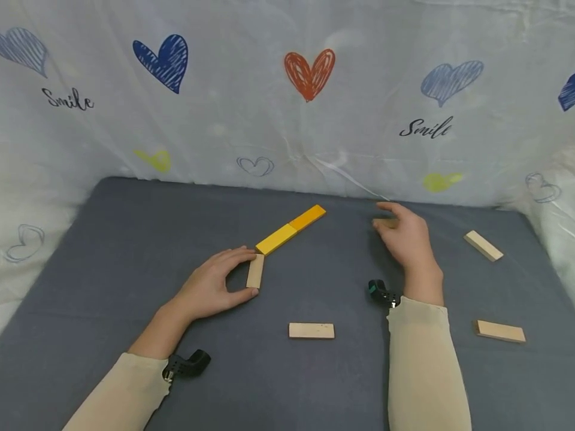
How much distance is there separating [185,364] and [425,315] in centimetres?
36.4

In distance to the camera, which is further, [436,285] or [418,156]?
[418,156]

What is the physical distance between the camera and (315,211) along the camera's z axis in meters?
0.626

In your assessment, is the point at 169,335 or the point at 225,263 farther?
the point at 225,263

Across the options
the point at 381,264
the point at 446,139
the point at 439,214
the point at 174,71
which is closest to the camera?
the point at 174,71

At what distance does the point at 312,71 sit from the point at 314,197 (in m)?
0.325

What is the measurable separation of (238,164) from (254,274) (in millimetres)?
255

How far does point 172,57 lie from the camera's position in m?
0.382

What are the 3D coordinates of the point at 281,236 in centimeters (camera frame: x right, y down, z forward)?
(-1.2, 4.7, 58.0)

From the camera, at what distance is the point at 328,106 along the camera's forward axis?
0.459 m

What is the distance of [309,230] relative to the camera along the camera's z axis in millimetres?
599

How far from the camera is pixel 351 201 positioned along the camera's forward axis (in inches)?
26.44

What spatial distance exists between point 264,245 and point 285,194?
162mm

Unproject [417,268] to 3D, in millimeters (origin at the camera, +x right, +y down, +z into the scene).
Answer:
(206, 94, 455)

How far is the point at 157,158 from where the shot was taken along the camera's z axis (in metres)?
0.575

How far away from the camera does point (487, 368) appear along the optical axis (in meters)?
0.454

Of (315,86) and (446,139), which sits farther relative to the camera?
(446,139)

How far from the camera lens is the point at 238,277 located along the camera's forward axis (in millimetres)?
509

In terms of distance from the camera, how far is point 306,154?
0.536m

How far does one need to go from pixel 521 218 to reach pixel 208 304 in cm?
69.7

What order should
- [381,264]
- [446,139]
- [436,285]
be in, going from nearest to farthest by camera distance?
[436,285] < [446,139] < [381,264]

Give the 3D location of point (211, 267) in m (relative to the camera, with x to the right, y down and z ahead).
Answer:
(-0.130, 0.099, 0.483)

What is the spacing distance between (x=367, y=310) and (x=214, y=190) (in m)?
0.436
